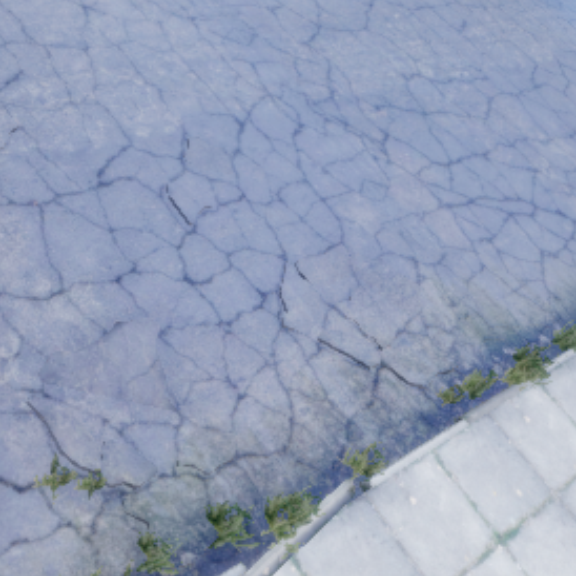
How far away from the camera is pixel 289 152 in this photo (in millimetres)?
8772

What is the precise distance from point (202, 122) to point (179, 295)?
2.76 metres

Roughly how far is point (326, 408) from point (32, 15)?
6010 mm

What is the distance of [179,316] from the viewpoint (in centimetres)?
643

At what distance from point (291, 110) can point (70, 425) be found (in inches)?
225

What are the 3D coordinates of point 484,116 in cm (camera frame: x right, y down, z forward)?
(296, -267, 1157)

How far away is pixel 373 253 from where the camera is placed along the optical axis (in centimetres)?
831

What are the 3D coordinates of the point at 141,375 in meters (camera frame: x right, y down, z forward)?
(-1.30, 0.77, 5.75)

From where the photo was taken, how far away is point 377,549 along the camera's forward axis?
234 inches

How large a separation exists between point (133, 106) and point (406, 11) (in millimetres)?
6688

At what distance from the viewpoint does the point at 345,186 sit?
349 inches

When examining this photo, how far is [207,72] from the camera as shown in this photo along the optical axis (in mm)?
9041

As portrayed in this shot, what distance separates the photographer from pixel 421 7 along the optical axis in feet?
43.0

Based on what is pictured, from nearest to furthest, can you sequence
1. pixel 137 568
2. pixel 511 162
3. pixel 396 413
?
pixel 137 568 → pixel 396 413 → pixel 511 162

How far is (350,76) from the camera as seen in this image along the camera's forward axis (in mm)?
10550

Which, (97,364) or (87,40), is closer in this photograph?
(97,364)

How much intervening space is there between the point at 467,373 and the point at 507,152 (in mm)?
4691

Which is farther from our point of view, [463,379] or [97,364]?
[463,379]

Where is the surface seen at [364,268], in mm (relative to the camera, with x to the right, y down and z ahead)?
(802, -210, 8018)

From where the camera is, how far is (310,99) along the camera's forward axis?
382 inches

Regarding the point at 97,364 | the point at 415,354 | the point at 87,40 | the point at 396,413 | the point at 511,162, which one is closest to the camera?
the point at 97,364

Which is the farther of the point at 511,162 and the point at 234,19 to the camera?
the point at 511,162

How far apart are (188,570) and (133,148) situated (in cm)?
464
